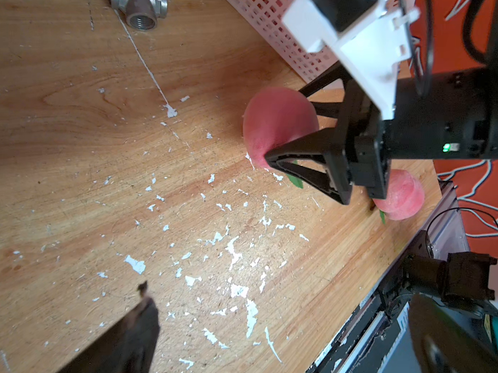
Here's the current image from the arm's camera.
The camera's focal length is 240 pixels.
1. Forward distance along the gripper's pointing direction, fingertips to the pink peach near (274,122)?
Approx. 0.159 meters.
